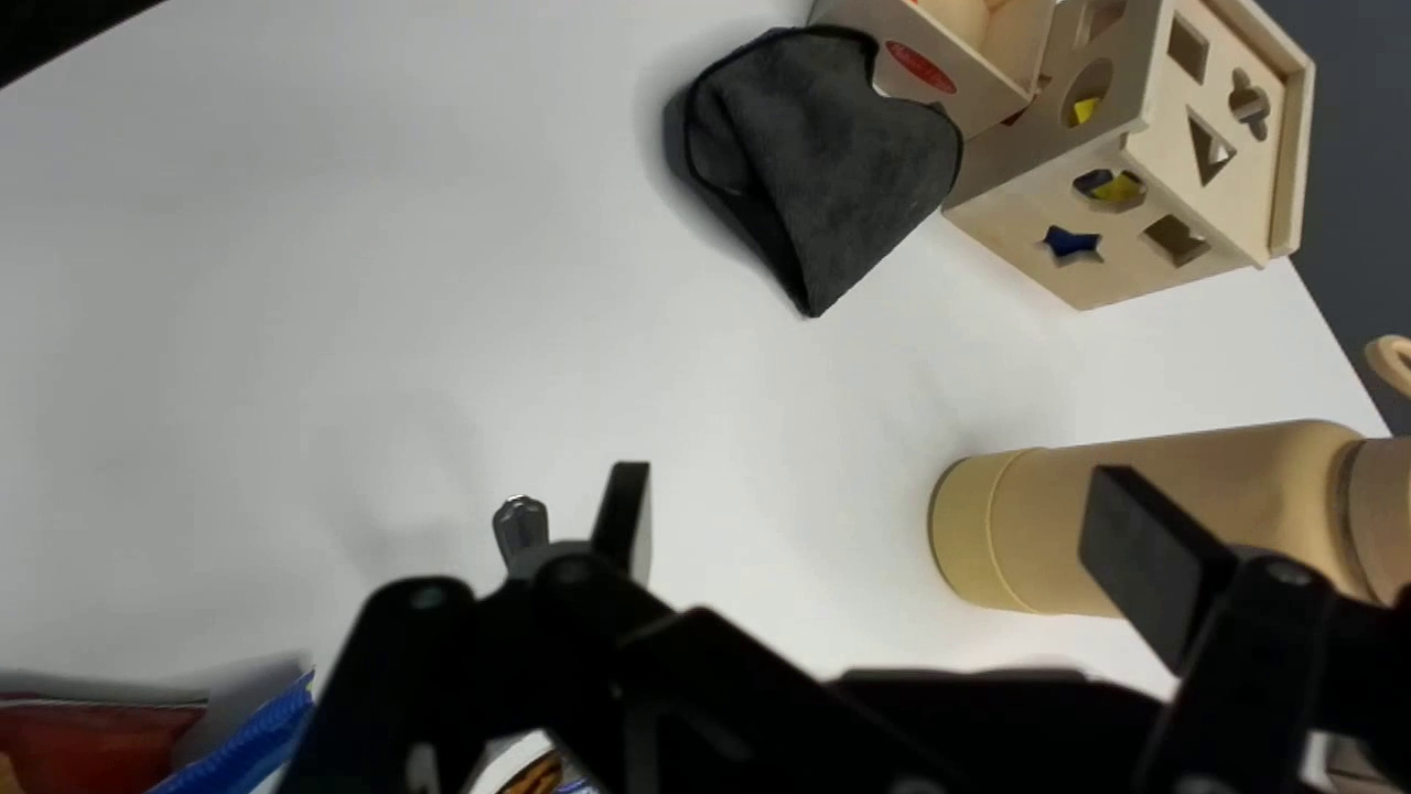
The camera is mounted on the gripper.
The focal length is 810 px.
estimated width of the dark cloth at x=825, y=161: 13.5 cm
